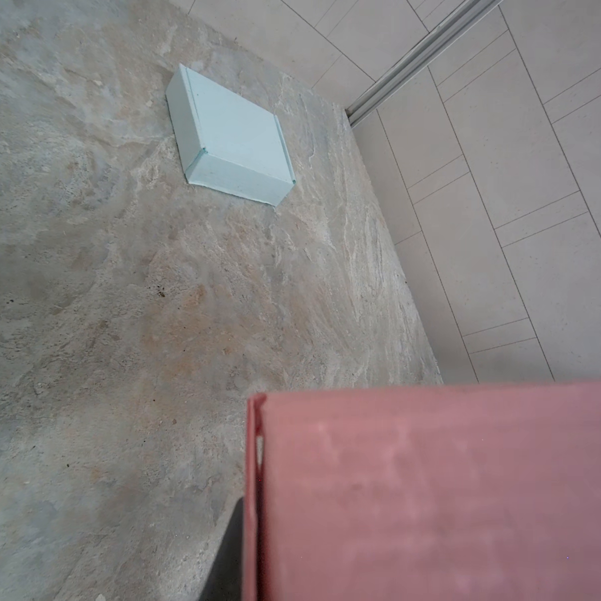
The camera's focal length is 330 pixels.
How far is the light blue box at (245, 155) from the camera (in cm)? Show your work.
Real span ≈ 16.9 cm
Edge pixels: (170, 115), (295, 183)
Apparent span = √((295 − 170)² + (183 − 115)²) = 142 px
Depth = focal length × real span / apparent span = 330 × 16.9 / 142 = 39.3 cm
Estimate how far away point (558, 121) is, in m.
0.597
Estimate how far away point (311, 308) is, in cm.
46.9
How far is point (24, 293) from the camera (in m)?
0.240
